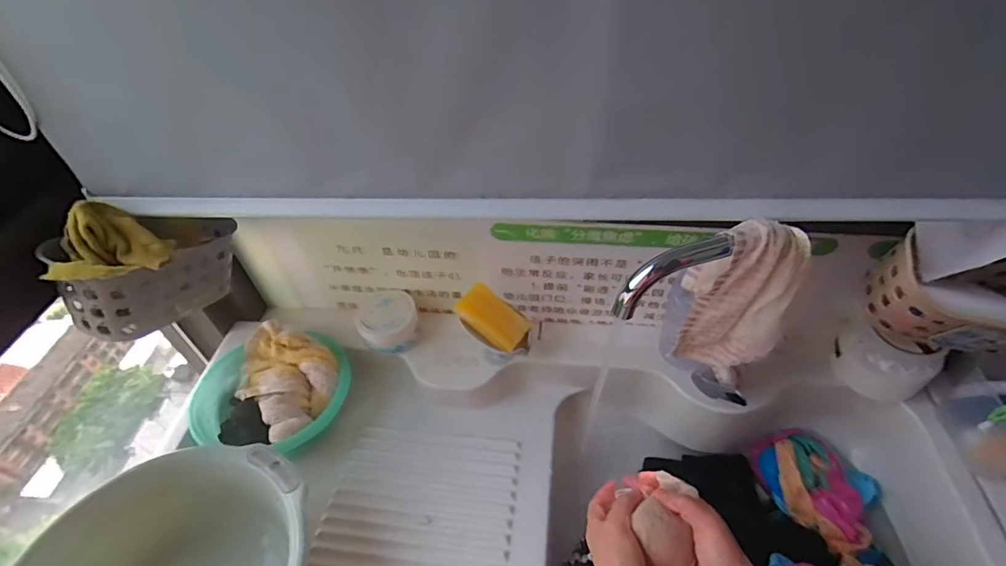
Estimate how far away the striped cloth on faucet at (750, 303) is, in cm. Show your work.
Opposite edges: (784, 224), (720, 383)
Actual size ≈ 19.8 cm
Apparent size = √((784 − 720)² + (383 − 224)²) = 171 px
Focal length ≈ 490 px
Distance from the camera = focal length × actual size / apparent size = 490 × 19.8 / 171 = 56.7 cm
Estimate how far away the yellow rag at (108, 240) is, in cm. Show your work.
Opposite edges: (40, 279), (174, 243)
Actual size ≈ 14.9 cm
Apparent size = √((174 − 40)² + (279 − 243)²) = 139 px
Distance from the camera = focal length × actual size / apparent size = 490 × 14.9 / 139 = 52.5 cm
